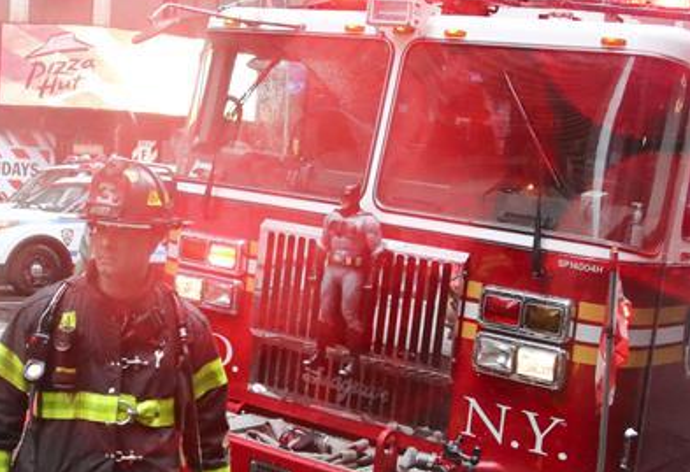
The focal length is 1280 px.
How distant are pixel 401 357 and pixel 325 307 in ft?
1.22

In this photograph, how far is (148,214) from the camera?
3607mm

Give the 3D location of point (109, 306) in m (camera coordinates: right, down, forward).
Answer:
(-0.68, 0.20, 3.66)

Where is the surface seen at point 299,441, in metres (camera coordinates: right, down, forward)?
(-0.19, 0.85, 5.25)

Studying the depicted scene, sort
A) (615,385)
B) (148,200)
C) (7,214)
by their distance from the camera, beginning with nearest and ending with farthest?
(148,200) < (615,385) < (7,214)

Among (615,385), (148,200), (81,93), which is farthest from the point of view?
(81,93)

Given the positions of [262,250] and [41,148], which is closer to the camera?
[262,250]

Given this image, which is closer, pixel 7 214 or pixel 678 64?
pixel 678 64

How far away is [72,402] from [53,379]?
93 millimetres

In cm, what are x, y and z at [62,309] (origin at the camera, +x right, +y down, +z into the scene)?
(-81, 21, 363)

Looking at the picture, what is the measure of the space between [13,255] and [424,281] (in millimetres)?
10228

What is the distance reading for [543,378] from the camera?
4859 millimetres

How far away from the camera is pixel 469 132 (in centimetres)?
538

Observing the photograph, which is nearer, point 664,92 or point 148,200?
point 148,200

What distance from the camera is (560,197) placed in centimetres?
510

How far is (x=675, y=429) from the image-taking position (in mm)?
5292

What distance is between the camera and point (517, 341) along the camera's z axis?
4927 mm

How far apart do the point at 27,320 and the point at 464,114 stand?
2360 millimetres

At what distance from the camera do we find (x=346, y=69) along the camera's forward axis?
575 centimetres

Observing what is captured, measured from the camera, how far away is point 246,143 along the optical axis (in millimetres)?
6065

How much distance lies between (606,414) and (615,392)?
0.39 ft

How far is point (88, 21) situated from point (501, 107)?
2187 cm

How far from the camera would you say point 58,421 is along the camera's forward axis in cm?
362
